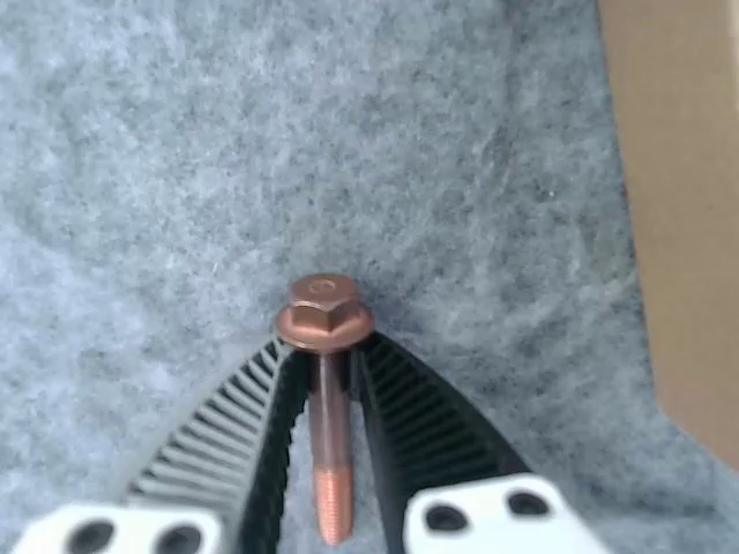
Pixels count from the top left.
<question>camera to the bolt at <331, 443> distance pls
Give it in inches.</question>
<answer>4.9 in</answer>
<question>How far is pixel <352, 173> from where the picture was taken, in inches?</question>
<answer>4.9 in</answer>
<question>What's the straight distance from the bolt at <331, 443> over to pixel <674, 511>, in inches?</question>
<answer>3.8 in</answer>
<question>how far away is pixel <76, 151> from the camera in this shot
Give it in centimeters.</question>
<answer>12.3 cm</answer>
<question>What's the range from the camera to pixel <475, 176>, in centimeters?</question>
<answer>12.6 cm</answer>
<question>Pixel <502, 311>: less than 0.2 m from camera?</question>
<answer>yep</answer>
